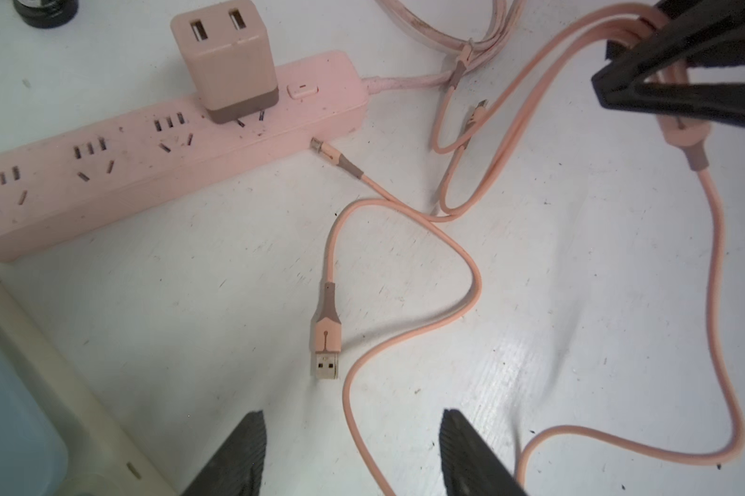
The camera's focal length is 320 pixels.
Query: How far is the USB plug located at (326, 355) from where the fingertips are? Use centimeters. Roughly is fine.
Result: The Euclidean distance from the gripper fingertips to the USB plug located at (326, 355) is 8 cm.
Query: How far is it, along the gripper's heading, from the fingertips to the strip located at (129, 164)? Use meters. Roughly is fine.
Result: Along where the gripper points, the separation between its tips and the strip located at (129, 164) is 0.11 m.
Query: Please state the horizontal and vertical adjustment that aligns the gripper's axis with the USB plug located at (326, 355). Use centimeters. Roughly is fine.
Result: The sideways and vertical offset from the gripper's axis to the USB plug located at (326, 355) is 2 cm left and 4 cm down.
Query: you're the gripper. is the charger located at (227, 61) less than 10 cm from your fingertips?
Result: No.
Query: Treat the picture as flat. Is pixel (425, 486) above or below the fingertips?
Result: In the picture, pixel (425, 486) is below the fingertips.
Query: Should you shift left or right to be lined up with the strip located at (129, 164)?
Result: In this image, the strip located at (129, 164) sits on the gripper's left.
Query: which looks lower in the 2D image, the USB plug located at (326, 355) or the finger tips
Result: In the 2D image, the finger tips appear lower than the USB plug located at (326, 355).
